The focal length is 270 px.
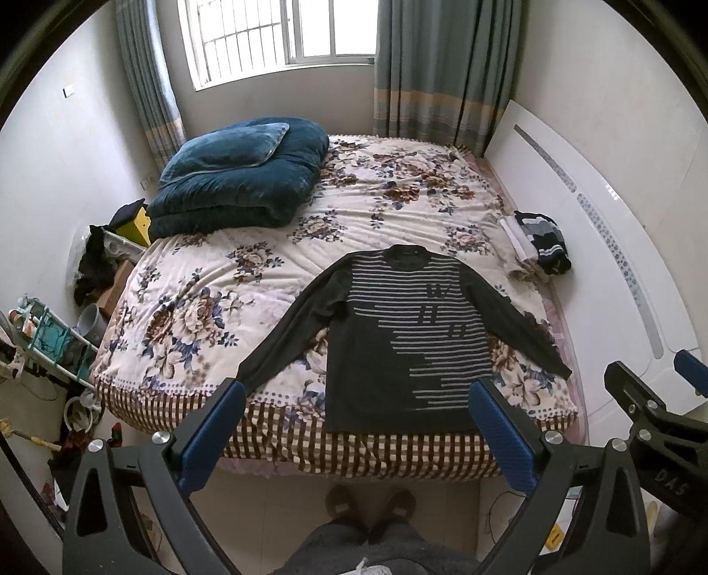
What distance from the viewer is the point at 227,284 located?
35.47 inches

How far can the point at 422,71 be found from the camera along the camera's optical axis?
1.223m

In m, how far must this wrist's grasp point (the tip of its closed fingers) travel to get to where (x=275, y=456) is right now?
0.668

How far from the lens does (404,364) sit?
29.70 inches

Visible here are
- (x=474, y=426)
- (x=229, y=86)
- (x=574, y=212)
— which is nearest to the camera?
(x=474, y=426)

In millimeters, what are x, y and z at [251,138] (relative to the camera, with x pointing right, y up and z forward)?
(-493, 764, 1050)

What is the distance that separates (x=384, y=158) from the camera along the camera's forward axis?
4.460ft

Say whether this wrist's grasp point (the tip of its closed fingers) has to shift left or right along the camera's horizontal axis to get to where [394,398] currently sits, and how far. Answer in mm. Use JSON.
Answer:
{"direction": "right", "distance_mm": 107}

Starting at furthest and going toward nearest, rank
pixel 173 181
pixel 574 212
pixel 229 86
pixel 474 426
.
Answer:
1. pixel 229 86
2. pixel 173 181
3. pixel 574 212
4. pixel 474 426

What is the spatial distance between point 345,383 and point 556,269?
91.0 cm

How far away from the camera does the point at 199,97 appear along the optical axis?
1.425 meters

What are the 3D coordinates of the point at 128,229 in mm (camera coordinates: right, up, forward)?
(-1642, 511, 1399)

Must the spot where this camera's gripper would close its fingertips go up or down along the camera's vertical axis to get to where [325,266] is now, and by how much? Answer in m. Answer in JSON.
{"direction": "up", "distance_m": 0.154}

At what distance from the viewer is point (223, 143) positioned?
3.448 ft

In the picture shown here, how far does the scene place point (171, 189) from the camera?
101.1 cm

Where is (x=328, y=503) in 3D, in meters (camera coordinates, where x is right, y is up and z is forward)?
(-0.112, -0.831, 0.881)

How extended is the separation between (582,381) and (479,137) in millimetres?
1645

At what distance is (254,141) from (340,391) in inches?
44.18

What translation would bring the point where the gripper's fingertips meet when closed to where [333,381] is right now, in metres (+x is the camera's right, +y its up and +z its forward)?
(-0.059, -0.187, 0.592)

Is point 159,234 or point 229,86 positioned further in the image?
point 229,86

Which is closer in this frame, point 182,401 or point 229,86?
point 182,401

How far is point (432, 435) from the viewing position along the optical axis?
0.635m

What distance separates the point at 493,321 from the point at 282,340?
680 mm

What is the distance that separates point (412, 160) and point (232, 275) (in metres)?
1.128

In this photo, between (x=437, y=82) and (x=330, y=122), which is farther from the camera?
(x=330, y=122)

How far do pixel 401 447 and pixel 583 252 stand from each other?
0.969 m

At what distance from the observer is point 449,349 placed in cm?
77.8
